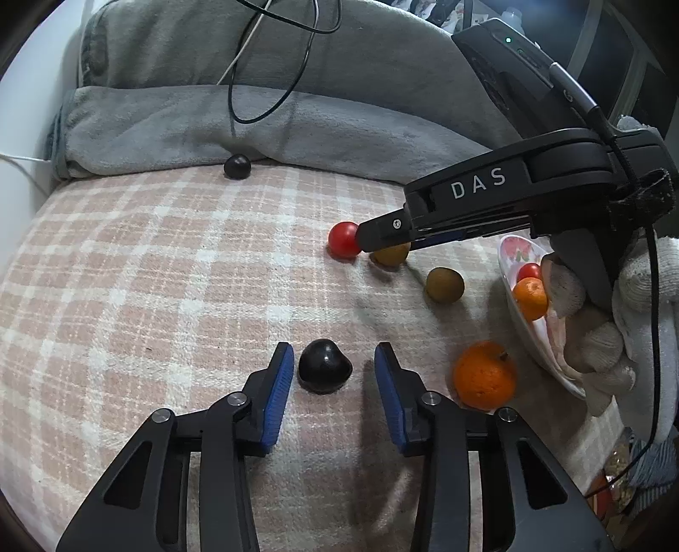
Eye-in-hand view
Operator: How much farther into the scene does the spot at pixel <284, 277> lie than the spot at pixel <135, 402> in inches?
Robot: 2.7 inches
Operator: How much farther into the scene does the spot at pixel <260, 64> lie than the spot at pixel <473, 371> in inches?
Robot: 2.8 inches
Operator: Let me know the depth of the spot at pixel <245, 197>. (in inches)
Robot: 7.5 inches
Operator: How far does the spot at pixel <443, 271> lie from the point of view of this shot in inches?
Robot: 6.6 inches
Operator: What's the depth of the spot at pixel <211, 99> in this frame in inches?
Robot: 7.3 inches
